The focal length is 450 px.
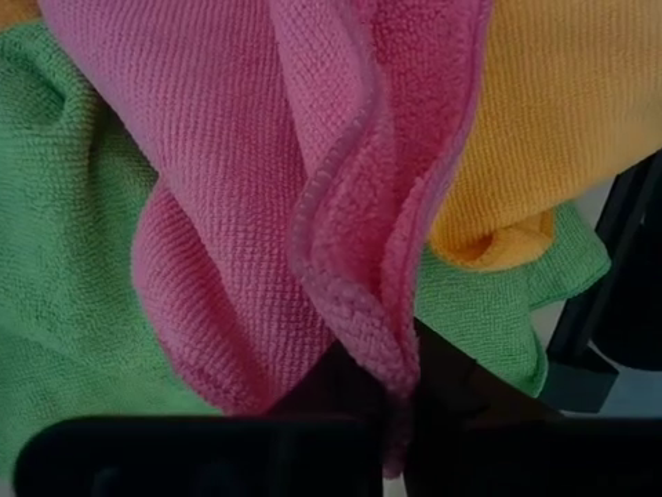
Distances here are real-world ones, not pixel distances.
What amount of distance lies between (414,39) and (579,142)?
0.072 m

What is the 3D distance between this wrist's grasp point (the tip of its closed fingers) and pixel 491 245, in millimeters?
66

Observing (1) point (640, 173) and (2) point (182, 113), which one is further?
(1) point (640, 173)

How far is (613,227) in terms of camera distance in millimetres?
206

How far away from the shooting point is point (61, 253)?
143mm

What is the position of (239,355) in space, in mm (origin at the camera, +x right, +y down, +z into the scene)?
(-22, 26, 108)

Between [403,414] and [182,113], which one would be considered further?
[182,113]

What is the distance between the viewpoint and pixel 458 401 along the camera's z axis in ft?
0.200

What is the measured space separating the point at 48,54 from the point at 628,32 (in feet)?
0.581

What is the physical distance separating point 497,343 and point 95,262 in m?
0.149

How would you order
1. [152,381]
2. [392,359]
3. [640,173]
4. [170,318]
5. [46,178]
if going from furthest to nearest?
[640,173] > [152,381] > [46,178] > [170,318] > [392,359]

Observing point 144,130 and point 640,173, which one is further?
point 640,173

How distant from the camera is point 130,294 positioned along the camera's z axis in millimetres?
154

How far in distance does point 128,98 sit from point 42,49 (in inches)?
2.05

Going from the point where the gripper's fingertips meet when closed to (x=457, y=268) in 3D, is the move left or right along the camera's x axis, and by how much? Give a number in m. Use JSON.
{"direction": "right", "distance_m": 0.032}

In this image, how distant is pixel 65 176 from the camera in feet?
0.442

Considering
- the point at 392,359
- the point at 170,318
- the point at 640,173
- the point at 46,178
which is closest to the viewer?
the point at 392,359

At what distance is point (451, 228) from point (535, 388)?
8.8 cm

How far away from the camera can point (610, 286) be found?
8.47 inches

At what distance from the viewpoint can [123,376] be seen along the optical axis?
16.4 cm

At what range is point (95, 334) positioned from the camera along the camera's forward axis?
0.154 meters

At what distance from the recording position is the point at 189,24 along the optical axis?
0.385 ft

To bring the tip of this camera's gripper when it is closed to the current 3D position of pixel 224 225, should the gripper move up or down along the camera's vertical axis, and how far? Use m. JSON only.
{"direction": "up", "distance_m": 0.025}

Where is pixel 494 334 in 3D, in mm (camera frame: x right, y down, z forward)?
(64, 34, 173)

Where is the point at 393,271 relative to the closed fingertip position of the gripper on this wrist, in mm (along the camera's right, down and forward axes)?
(-1, -16, -21)

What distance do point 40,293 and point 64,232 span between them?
0.026 metres

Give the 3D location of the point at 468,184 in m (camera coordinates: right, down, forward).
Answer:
(0.047, -0.022, 0.152)
